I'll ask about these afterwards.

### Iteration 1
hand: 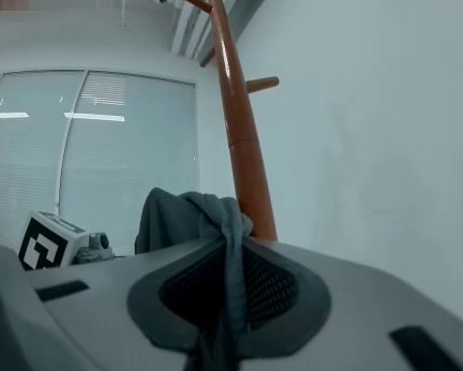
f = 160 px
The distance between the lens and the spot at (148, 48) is 43.4 in.
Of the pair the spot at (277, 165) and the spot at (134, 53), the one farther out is the spot at (134, 53).
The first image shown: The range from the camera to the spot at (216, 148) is 52.8 in.

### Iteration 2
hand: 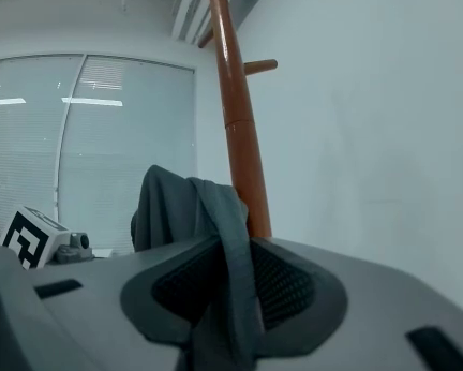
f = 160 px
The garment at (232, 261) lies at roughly 4.2 in from the camera.
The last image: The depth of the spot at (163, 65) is 43.8 in.
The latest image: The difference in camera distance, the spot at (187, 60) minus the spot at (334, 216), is 23.7 in.
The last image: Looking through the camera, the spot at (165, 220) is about 4.7 in away.
